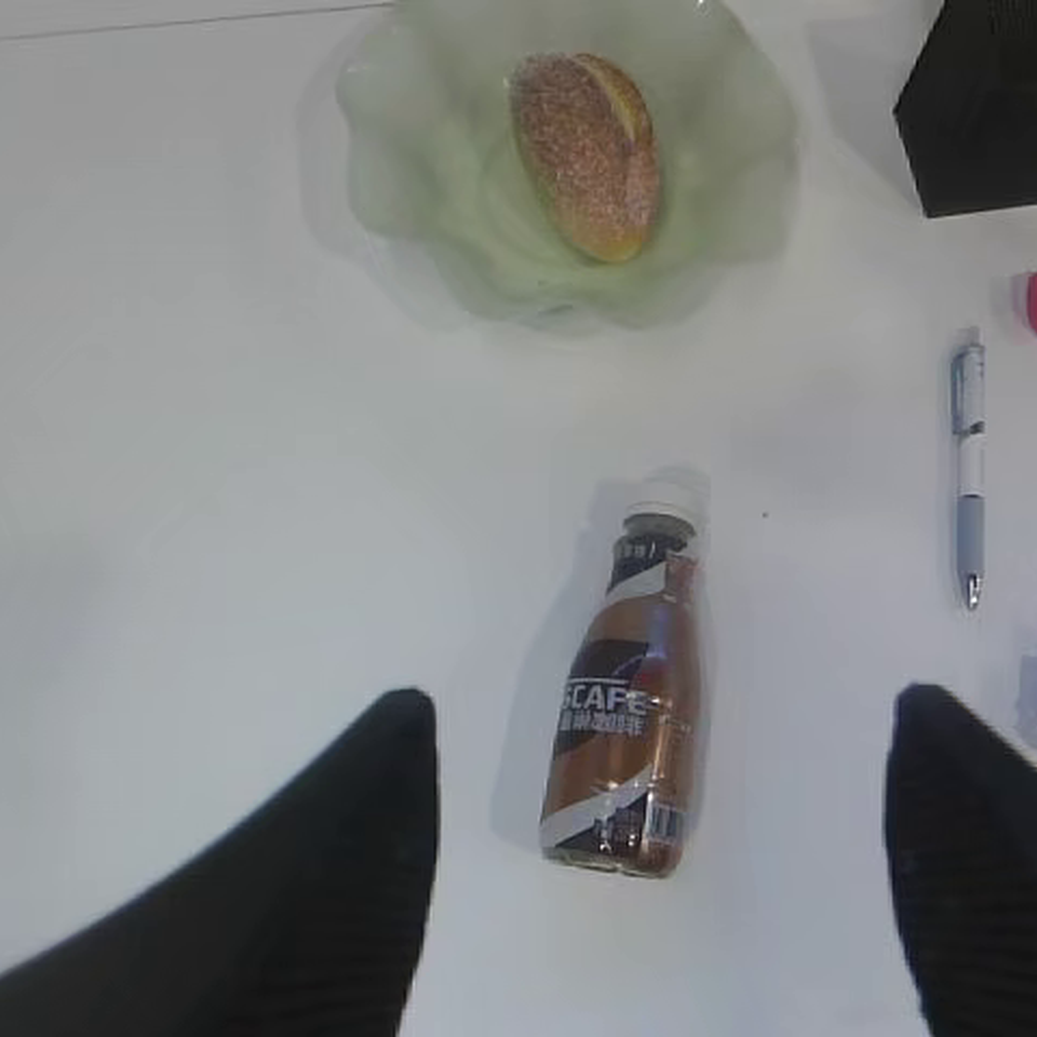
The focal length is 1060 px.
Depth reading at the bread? about 498 millimeters
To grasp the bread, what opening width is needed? about 64 millimeters
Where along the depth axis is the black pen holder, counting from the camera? about 476 millimeters
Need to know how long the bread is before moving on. about 98 millimeters
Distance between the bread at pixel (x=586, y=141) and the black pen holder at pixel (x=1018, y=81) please about 196 millimeters
